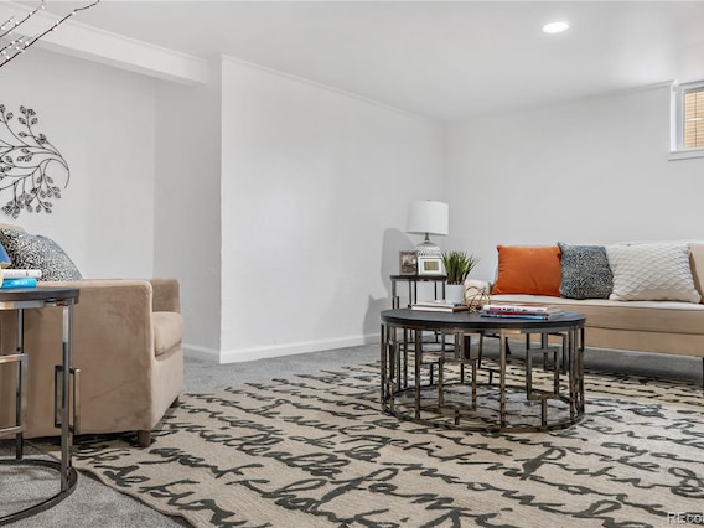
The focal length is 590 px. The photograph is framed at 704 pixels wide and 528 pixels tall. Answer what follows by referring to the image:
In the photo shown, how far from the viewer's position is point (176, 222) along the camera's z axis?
178 inches

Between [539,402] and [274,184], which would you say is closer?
[539,402]

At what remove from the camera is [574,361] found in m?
2.55

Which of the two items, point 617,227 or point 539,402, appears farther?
point 617,227

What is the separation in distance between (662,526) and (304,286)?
346 centimetres

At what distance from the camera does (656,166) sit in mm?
4865

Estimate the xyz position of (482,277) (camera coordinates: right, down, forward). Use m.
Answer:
(1.28, 0.13, 5.83)

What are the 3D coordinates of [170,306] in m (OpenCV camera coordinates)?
(-0.88, 0.21, 2.88)

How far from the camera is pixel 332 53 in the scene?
4.13 meters

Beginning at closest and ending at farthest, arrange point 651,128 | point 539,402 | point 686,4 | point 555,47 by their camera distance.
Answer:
point 539,402, point 686,4, point 555,47, point 651,128

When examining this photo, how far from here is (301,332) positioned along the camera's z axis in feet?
15.3

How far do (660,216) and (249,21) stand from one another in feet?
11.6

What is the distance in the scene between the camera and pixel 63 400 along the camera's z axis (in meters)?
1.74

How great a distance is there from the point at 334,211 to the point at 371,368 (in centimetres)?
160

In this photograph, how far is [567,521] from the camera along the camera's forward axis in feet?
4.88

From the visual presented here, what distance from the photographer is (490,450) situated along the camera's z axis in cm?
210

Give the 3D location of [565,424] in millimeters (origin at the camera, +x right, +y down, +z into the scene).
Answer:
(868, 652, 2408)

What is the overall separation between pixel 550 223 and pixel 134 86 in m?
3.73

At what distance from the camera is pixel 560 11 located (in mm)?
3419

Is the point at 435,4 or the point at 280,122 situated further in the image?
the point at 280,122

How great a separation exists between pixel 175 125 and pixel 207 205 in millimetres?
756

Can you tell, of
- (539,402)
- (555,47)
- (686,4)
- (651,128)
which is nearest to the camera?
(539,402)

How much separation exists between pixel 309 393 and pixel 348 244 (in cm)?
218
